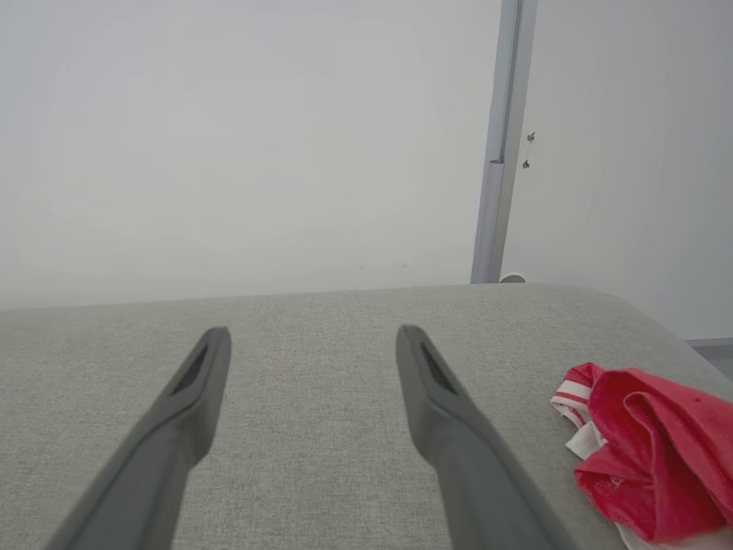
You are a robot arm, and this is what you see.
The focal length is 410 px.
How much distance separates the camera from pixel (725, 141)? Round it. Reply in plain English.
The distance between the lens and pixel (725, 141) is 0.64 metres.
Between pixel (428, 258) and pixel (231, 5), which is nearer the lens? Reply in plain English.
Of pixel (231, 5) and pixel (428, 258), the one in front from the camera's view is pixel (231, 5).
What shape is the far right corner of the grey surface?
Rounded
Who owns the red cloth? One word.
Unknown
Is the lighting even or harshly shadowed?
Soft and even
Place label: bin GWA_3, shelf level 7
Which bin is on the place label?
Bin GWA_3
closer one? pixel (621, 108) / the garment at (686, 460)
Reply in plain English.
Between pixel (621, 108) and the garment at (686, 460), the lens is nearest to the garment at (686, 460).
